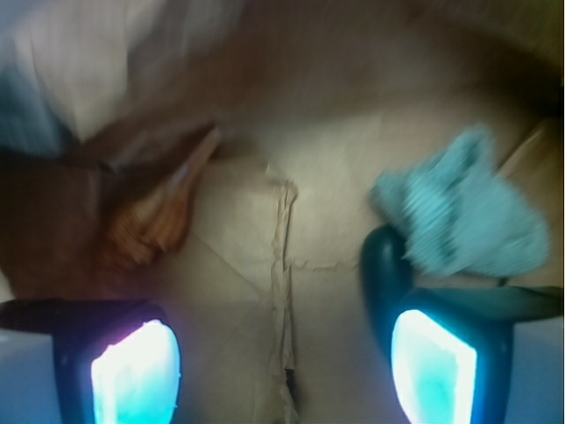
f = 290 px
The segment joining the blue cloth at (463, 213) and the spot at pixel (332, 113) has a length of 8.0 cm.
The segment joining the spot at pixel (247, 332) and the spot at pixel (389, 178) has a length of 10.2 cm.
The segment joining the spot at pixel (88, 212) and the spot at pixel (357, 85) has a length of 14.5 cm.
The segment joining the spot at pixel (85, 207) and the spot at pixel (237, 200) has a length of 7.4 cm.
From the camera's viewpoint, the closer of the blue cloth at (463, 213) and the spot at pixel (88, 212) is the blue cloth at (463, 213).
The image puts the spot at pixel (237, 200) at a depth of 15.5 cm.
Between the spot at pixel (389, 178) and the spot at pixel (332, 113), the one that comes first in depth is the spot at pixel (389, 178).
The range from the camera to the spot at pixel (85, 207) is 13.8 cm.
